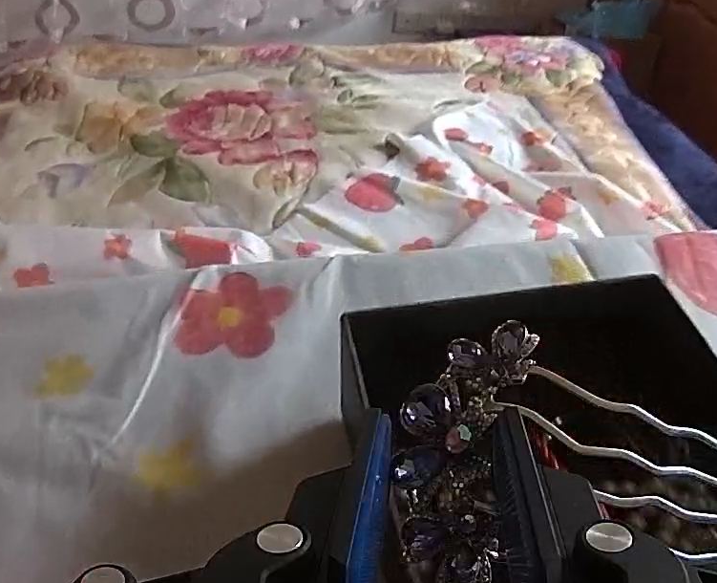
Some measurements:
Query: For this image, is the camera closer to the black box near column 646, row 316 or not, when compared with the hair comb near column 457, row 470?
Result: no
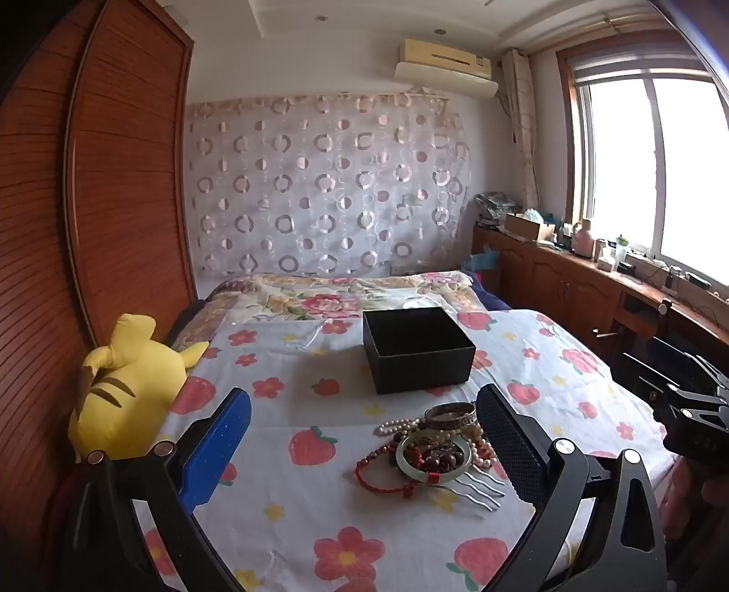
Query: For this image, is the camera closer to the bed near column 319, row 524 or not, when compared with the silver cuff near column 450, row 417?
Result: yes
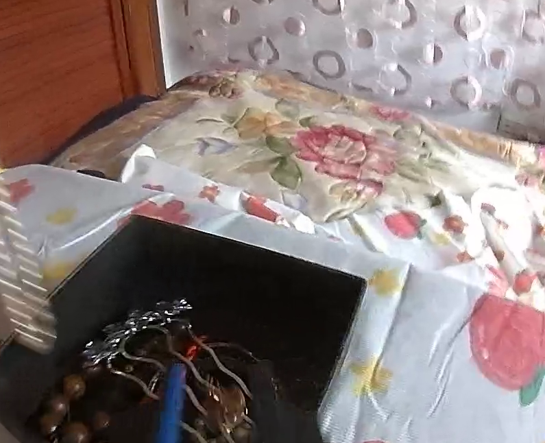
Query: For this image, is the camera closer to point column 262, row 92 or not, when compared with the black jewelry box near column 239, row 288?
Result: no
